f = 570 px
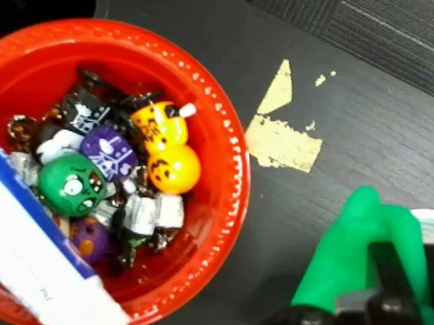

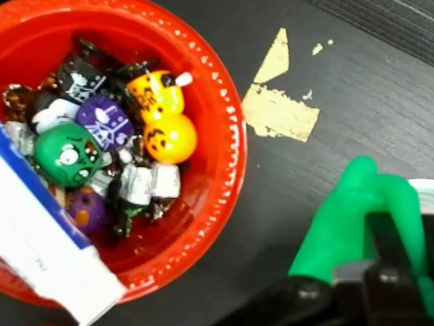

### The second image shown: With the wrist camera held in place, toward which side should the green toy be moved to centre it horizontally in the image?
right

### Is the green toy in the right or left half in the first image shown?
left

